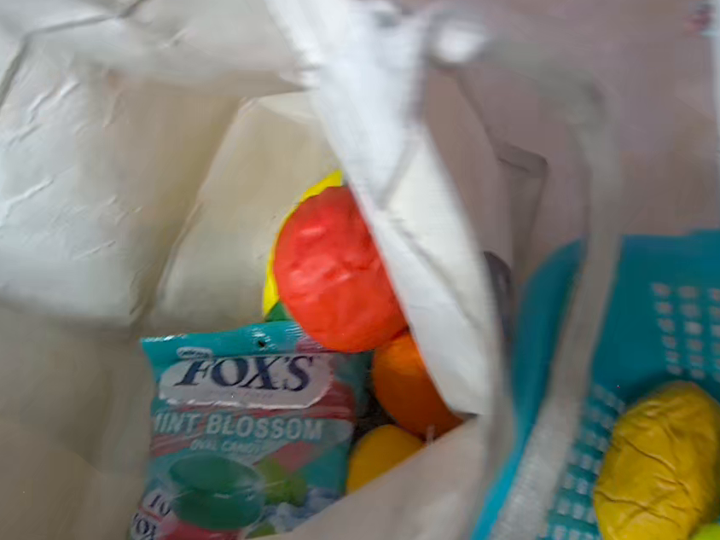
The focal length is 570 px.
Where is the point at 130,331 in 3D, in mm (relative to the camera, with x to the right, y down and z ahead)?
(-151, 37, 384)

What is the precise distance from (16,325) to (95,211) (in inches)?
3.01

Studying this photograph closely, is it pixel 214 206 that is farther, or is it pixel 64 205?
pixel 214 206

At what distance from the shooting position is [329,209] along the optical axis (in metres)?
0.266

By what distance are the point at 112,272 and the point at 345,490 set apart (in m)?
0.190

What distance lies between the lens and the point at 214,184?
37.9 cm

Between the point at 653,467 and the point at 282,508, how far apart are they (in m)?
0.167

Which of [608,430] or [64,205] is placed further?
[64,205]

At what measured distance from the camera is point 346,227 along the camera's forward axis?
0.260 metres

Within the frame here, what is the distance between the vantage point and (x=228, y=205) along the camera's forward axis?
0.384 metres

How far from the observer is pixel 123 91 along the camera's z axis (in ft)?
0.994

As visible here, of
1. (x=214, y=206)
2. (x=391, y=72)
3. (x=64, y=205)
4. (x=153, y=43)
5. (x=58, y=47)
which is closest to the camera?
(x=391, y=72)

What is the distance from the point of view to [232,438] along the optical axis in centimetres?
29.1

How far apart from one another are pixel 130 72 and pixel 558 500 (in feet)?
0.911

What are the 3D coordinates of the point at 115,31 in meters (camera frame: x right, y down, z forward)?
(-0.101, -0.093, 0.239)

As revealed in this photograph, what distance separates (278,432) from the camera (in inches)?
11.40

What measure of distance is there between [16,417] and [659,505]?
325mm

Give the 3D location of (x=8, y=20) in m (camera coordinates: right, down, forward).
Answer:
(-0.154, -0.103, 0.255)

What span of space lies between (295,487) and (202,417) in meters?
0.061

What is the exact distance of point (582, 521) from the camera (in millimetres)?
257

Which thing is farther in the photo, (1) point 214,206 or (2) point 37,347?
(1) point 214,206

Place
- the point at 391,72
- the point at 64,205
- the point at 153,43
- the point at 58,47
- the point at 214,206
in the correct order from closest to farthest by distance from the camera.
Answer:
the point at 391,72 < the point at 153,43 < the point at 58,47 < the point at 64,205 < the point at 214,206

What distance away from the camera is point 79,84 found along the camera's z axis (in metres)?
0.288
